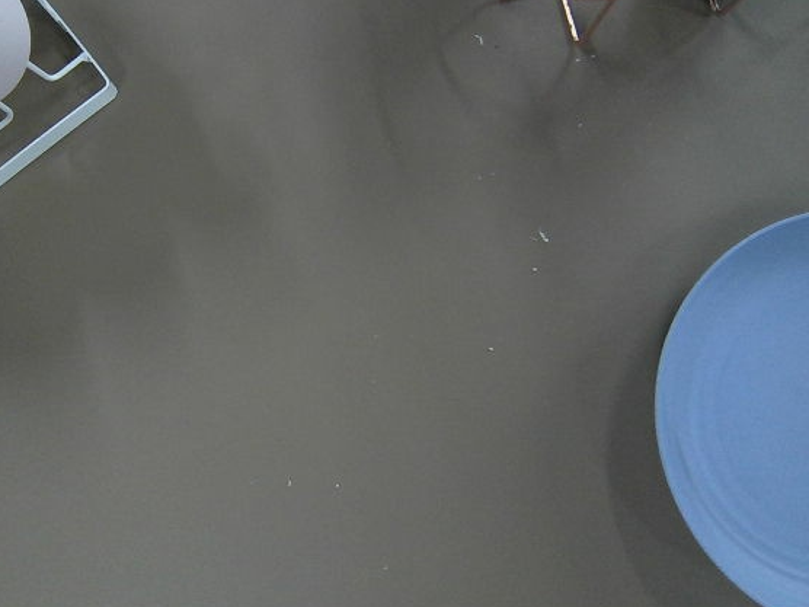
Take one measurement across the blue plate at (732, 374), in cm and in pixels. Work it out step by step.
Real size: about 17.4 cm
Edges: (732, 249), (732, 580)
Size in pixels = 580 - 249 = 331 px
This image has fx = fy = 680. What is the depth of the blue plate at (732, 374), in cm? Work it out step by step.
Depth = focal length * real size / size in pixels = 680 * 17.4 / 331 = 35.7 cm
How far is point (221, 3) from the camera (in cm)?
42.5
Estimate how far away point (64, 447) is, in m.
0.389
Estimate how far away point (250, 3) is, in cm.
42.4
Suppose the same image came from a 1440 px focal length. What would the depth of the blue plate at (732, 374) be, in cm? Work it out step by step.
Depth = focal length * real size / size in pixels = 1440 * 17.4 / 331 = 75.7 cm
